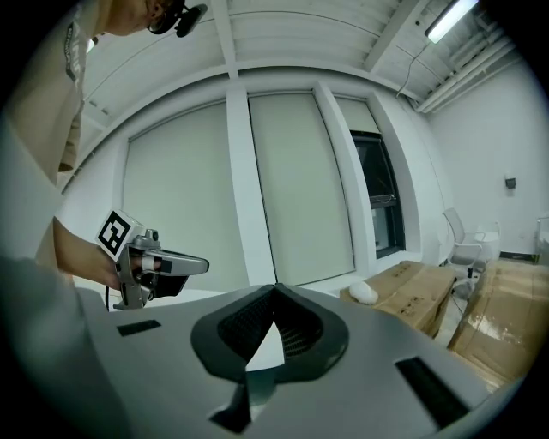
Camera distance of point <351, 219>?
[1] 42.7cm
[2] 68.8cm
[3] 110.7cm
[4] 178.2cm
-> 3
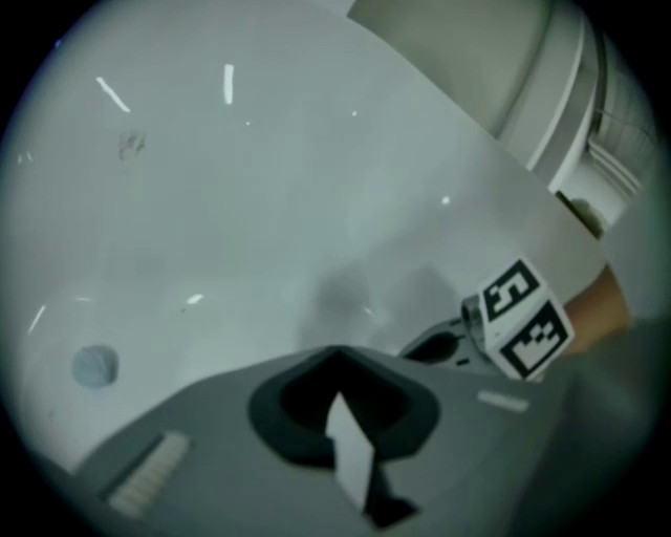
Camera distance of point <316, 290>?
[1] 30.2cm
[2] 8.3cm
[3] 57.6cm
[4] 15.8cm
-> 1
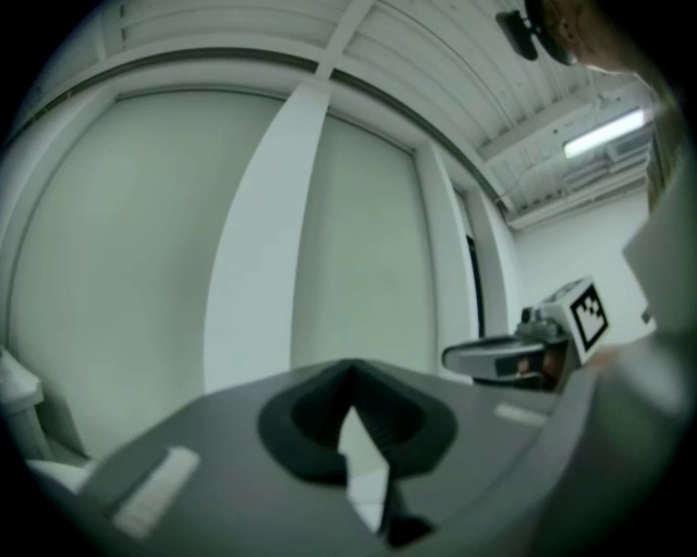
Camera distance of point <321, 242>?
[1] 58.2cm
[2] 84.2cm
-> 1
